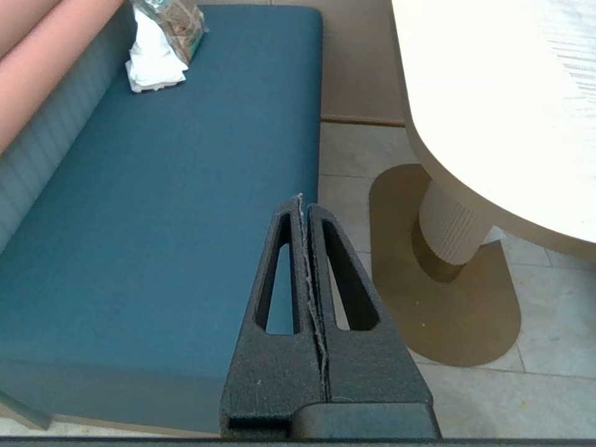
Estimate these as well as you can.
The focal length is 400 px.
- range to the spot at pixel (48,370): 54.8 centimetres.
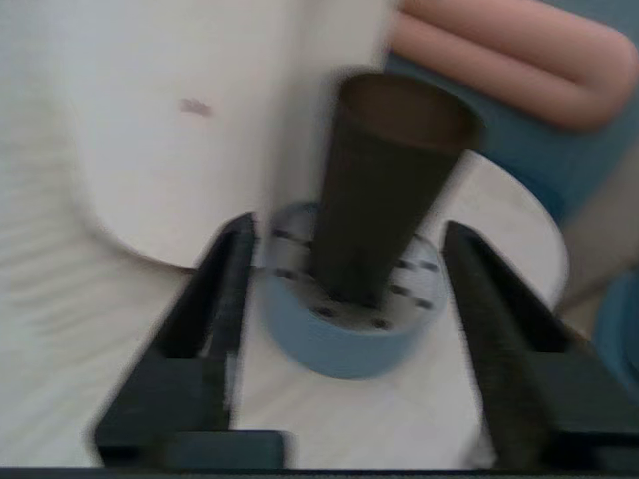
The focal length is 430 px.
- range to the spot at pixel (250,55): 20.3 centimetres.
